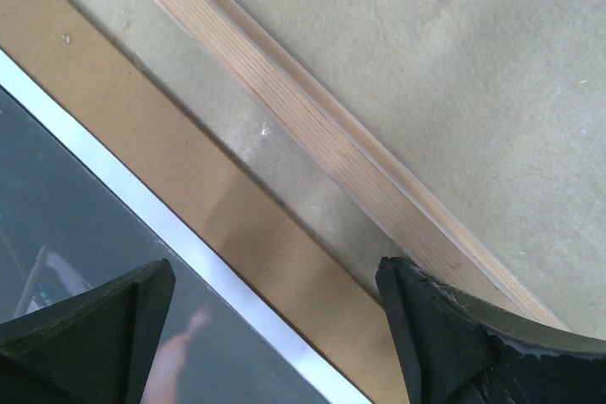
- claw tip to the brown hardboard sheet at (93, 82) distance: 12 cm.
